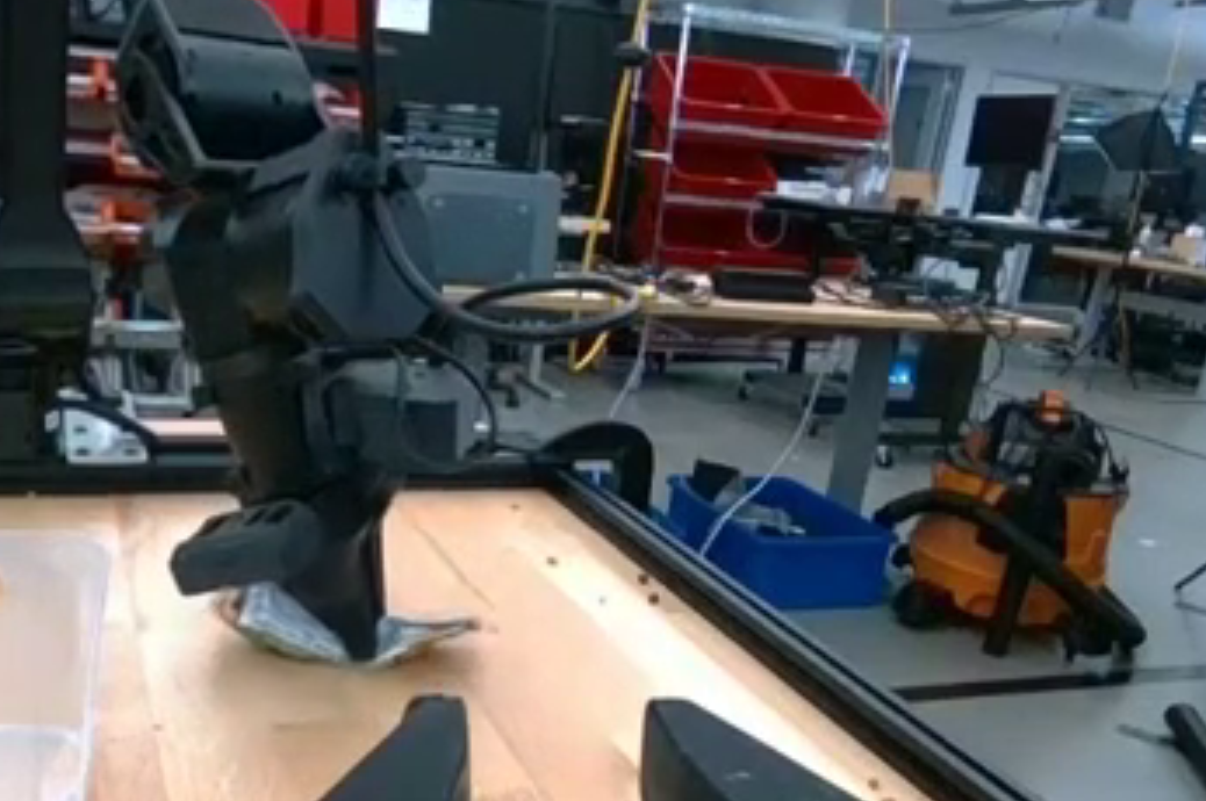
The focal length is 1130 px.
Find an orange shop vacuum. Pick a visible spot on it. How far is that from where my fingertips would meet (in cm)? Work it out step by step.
Where the fingertips would meet: pixel (558, 742), depth: about 10.9 cm
Orange shop vacuum: pixel (1019, 506), depth: about 263.5 cm
Forward = object depth - fingertip depth = 263.5 - 10.9 = 252.6 cm
Right of the fingertips: about 132.6 cm
Down from the fingertips: about -12.1 cm
Total distance = sqrt(forward^2 + right^2 + down^2) = sqrt(252.6^2 + 132.6^2 + (-12.1)^2) = 285.5 cm
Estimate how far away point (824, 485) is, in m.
3.476
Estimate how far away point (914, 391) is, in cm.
372.1
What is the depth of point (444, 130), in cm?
476.5
